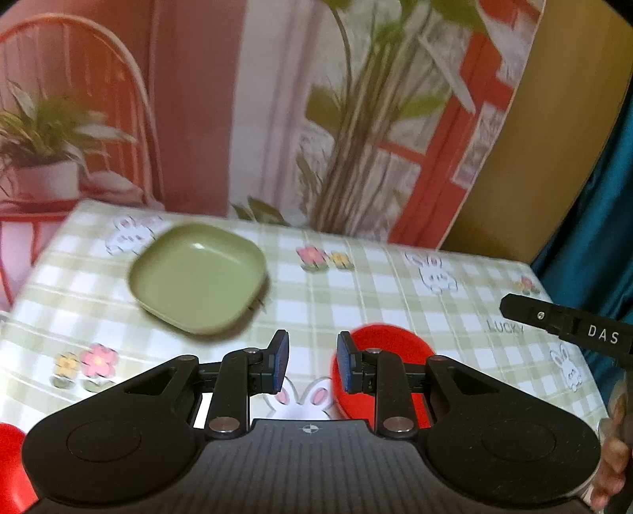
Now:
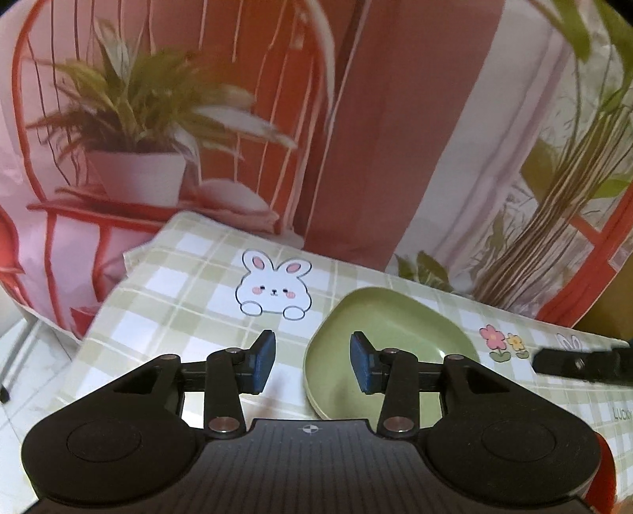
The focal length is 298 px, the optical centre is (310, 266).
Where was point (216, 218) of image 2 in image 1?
[104, 200]
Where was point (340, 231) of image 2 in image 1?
[184, 192]
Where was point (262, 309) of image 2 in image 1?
[122, 250]
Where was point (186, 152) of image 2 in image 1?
[76, 158]
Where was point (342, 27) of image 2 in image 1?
[141, 59]
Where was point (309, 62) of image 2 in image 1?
[129, 85]
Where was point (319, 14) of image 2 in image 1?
[128, 54]
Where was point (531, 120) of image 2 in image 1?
[299, 74]
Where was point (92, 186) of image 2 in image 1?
[23, 194]
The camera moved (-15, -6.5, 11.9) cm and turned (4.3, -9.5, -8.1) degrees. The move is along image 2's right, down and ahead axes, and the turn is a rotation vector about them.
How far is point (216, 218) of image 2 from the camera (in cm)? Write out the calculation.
In image 1: (104, 200)
Lens distortion: too large to triangulate
Depth ≈ 36.8 cm
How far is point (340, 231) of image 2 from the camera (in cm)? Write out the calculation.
In image 1: (184, 192)
Lens distortion: too large to triangulate
Depth ≈ 36.2 cm
